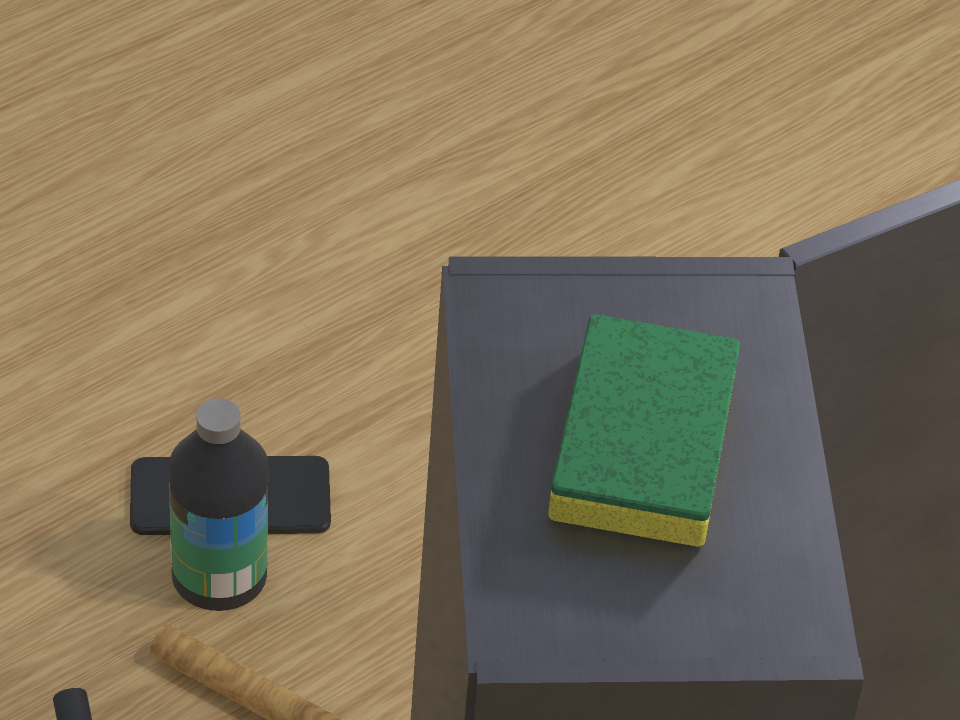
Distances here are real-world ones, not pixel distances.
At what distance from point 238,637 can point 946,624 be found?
0.554 meters

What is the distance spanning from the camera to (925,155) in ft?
8.472

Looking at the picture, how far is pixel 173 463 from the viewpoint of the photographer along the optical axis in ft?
7.048

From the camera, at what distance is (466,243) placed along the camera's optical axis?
8.145 ft

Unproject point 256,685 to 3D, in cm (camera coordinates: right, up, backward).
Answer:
(-15.3, -22.3, -214.7)

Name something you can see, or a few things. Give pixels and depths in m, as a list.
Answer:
- bottle (218, 511): 2.140 m

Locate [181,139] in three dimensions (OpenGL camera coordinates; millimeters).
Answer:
(-243, 179, -2544)

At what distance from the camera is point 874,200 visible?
8.342ft

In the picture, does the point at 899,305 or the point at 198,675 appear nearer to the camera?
the point at 899,305

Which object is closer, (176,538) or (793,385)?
(793,385)

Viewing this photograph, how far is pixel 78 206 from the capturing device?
8.155ft

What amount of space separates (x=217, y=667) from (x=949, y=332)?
698mm

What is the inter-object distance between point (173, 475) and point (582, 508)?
0.783m

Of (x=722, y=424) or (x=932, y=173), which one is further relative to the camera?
(x=932, y=173)

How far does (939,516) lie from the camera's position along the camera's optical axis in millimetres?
1789

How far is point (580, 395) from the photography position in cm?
143.6

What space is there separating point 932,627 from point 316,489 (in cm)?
57.2

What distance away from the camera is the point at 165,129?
8.369 ft
